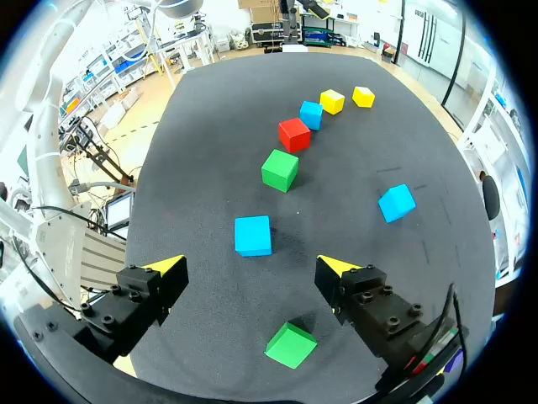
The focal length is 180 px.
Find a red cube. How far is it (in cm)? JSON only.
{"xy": [294, 134], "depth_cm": 19.8}
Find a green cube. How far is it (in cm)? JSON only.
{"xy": [281, 166], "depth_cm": 17.7}
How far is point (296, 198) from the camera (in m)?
0.19
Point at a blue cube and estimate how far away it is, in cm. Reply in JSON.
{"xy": [253, 231], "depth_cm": 14.7}
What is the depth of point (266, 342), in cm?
12.4
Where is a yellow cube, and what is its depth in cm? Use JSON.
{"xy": [331, 100], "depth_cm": 23.3}
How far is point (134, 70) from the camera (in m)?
2.37
